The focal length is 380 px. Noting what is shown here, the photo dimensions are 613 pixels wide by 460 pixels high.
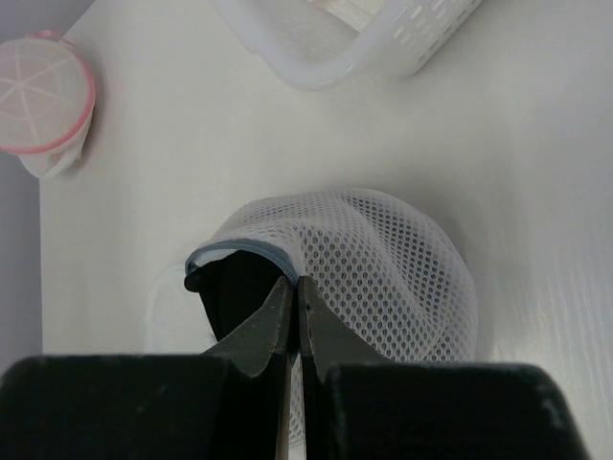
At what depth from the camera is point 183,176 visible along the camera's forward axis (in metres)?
0.404

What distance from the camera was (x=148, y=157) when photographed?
17.51 inches

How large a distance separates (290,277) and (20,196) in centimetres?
76.7

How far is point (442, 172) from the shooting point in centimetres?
24.0

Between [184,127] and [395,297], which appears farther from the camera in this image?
[184,127]

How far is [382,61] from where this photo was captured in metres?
0.208

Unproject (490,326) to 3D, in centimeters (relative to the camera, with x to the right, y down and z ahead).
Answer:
(10.8, 5.5, 21.9)

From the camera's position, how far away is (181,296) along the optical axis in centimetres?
39.6

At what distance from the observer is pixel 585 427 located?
0.190m

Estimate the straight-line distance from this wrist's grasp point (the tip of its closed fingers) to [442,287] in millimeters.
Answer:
85

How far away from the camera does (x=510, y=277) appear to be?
0.214 metres

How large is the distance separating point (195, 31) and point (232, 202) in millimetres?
201

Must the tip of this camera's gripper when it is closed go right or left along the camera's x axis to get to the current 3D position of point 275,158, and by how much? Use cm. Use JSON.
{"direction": "left", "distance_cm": 2.3}

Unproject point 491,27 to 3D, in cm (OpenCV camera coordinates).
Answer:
(11.3, -12.5, 22.5)

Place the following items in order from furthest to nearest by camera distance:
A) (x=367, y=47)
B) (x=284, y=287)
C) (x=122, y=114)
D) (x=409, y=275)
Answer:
1. (x=122, y=114)
2. (x=409, y=275)
3. (x=367, y=47)
4. (x=284, y=287)

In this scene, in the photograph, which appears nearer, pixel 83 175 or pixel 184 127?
pixel 184 127

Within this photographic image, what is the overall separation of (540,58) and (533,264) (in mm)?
116

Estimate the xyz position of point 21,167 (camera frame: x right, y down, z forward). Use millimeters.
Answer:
(-536, -124, 698)

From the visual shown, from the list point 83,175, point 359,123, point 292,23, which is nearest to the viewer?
point 292,23

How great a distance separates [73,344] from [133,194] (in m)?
0.265

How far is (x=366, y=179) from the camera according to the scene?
27.2cm

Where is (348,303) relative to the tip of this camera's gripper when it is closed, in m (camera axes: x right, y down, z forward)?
(0.021, 0.010, 0.010)

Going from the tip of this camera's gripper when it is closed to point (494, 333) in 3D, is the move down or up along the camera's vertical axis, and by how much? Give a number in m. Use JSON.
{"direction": "down", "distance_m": 0.039}

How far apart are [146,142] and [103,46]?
0.650ft

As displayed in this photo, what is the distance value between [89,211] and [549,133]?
554 millimetres

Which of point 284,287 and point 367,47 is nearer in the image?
point 284,287

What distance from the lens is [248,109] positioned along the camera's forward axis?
34.8 cm
